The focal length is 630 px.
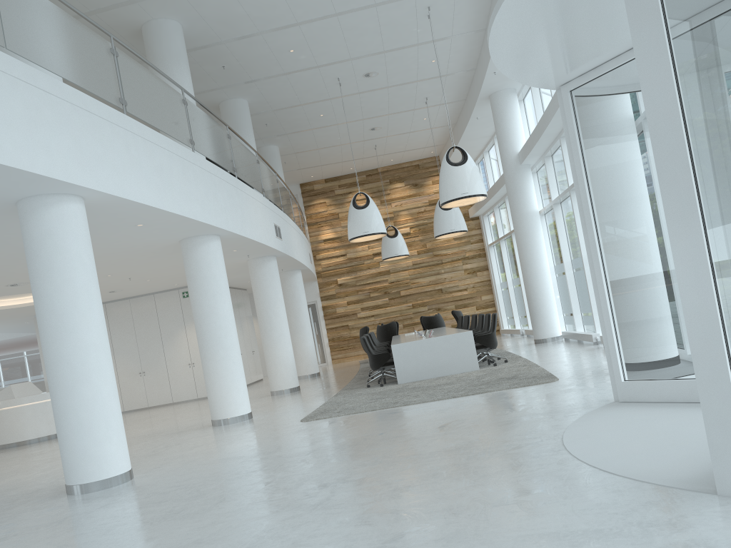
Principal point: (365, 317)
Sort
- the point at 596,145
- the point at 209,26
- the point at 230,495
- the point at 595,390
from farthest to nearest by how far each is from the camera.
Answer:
the point at 209,26 > the point at 595,390 > the point at 596,145 > the point at 230,495

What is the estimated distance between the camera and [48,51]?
6.42m

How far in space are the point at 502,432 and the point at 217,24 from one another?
8.76 meters

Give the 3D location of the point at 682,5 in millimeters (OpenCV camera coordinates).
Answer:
(1536, -1514, 3065)

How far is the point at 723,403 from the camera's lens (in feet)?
10.3

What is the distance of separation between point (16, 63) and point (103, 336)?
108 inches

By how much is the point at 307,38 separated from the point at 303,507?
32.8 ft

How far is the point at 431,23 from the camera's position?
12.3 meters

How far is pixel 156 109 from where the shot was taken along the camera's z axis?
337 inches

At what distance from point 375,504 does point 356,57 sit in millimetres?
11173

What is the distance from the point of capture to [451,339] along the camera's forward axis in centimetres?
1150

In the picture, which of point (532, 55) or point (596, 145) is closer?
point (532, 55)

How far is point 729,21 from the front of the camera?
2.93 meters

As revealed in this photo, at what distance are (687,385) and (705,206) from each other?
2.90 meters

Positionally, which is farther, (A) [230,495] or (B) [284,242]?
(B) [284,242]

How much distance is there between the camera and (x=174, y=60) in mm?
10343

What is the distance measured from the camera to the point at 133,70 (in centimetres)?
809

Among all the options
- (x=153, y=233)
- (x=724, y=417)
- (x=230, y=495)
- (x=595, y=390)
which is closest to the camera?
(x=724, y=417)

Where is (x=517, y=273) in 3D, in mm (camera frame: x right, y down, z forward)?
(4780, -1387, 19855)

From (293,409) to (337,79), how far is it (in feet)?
25.4

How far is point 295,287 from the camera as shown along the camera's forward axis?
17.9 m

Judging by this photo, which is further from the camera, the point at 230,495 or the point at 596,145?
the point at 596,145

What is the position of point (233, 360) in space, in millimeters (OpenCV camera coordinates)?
(-2161, 700, 10331)
